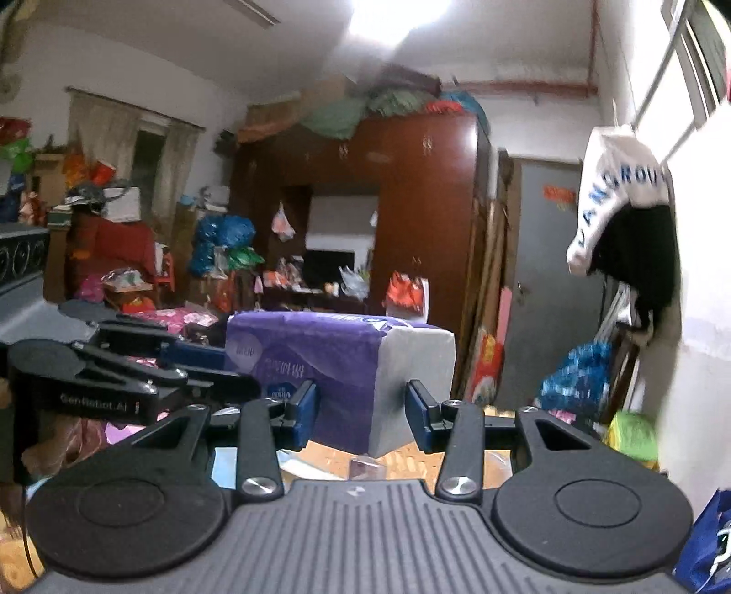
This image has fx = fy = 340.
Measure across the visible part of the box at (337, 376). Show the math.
True size ~ 5.8 cm
Endpoints: (330, 446), (344, 314)
Size in pixels = sqrt((344 - 330)**2 + (446 - 314)**2) = 133 px
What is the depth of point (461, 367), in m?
2.470
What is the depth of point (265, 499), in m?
0.052
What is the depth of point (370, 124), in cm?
262.0
